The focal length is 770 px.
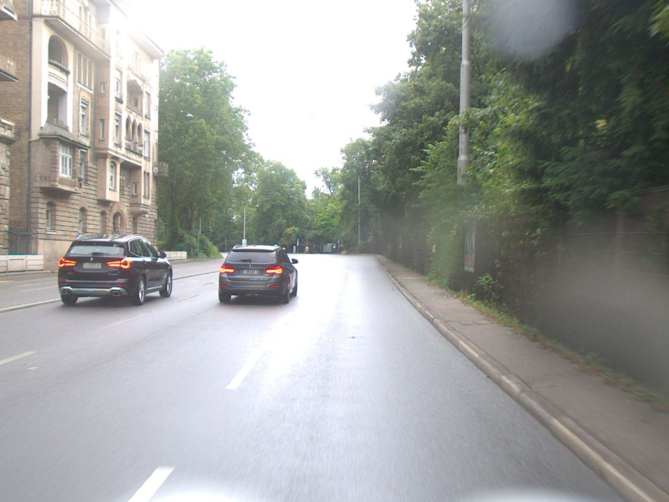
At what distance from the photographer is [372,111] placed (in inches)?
1654

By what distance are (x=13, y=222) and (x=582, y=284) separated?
44706 mm

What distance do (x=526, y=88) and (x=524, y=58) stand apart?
1415 millimetres

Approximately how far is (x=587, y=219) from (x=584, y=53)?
206cm

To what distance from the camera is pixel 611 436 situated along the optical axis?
573 cm

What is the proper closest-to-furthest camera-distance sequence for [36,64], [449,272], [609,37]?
[609,37]
[449,272]
[36,64]

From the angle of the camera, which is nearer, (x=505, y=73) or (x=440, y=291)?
(x=505, y=73)

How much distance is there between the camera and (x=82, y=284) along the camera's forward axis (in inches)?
688

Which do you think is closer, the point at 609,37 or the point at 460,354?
the point at 609,37

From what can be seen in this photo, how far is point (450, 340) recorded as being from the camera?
12447mm

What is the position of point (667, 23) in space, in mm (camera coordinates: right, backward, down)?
(2891, -6538, -1881)

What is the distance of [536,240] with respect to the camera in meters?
12.5

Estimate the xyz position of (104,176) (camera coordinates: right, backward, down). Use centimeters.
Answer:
(-1719, -5839, -534)

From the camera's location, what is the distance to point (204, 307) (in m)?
18.4

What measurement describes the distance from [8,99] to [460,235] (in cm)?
3727

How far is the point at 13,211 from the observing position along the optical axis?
48.3 m

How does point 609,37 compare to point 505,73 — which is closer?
point 609,37

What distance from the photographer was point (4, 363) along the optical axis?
984 cm

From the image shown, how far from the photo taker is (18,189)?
4834 centimetres

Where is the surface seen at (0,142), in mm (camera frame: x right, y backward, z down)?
(-18292, -42997, -5658)

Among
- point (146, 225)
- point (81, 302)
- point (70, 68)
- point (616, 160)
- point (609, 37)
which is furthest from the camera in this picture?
point (146, 225)

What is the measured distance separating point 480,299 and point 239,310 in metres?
5.75

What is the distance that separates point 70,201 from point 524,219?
1770 inches
